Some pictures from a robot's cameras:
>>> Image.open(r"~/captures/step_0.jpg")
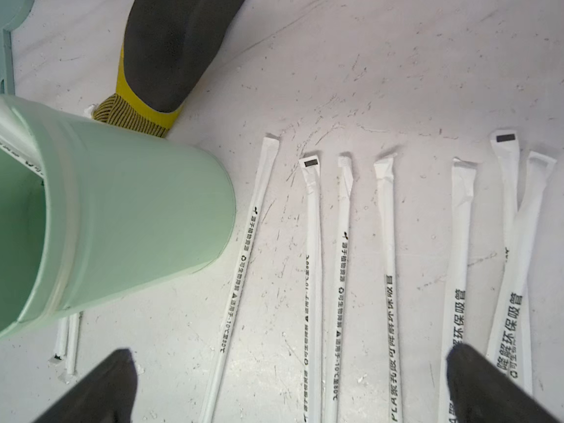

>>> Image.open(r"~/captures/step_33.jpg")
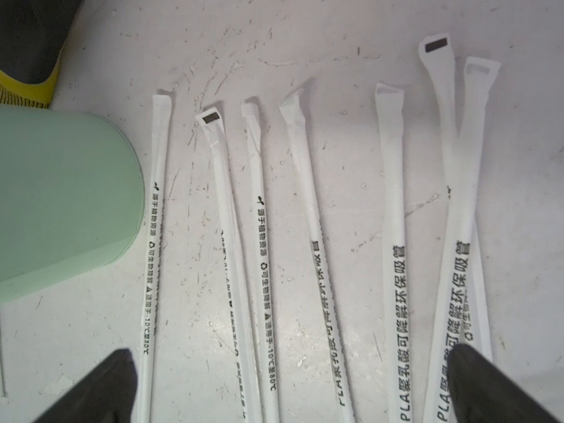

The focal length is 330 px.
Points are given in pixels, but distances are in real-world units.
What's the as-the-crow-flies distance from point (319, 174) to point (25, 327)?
270 mm

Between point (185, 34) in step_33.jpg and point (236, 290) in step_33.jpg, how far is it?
154 mm

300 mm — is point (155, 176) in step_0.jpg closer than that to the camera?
yes

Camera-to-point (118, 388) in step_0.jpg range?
93 mm

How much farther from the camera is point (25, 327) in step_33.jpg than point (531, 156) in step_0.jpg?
82 mm

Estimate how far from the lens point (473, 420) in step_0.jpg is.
88 mm

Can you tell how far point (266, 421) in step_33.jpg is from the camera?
221 mm

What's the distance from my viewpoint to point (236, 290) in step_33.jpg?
211 mm

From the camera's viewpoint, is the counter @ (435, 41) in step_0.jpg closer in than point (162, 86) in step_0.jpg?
yes

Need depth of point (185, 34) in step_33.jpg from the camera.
201 mm

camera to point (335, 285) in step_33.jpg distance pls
196 mm

